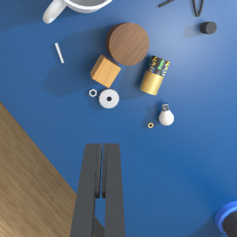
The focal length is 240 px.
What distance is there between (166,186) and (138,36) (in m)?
0.338

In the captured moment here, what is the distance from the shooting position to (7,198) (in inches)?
28.71

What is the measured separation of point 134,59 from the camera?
364mm

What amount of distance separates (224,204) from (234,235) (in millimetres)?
71

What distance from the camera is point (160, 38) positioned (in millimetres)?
405

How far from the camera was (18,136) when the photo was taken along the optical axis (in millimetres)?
1005

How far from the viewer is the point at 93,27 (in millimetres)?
382

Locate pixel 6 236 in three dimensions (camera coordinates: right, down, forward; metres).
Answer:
(-0.307, 0.324, 0.643)

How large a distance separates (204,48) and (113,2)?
179 millimetres

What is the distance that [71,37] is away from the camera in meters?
0.382

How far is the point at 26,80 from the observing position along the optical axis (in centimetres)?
39.6

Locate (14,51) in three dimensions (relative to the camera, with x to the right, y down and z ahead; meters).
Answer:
(-0.167, -0.108, 0.376)

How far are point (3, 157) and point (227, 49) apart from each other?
762mm

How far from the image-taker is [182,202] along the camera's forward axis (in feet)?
1.826

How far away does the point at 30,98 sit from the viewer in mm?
409

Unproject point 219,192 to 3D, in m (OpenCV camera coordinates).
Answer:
(0.242, 0.176, 0.563)
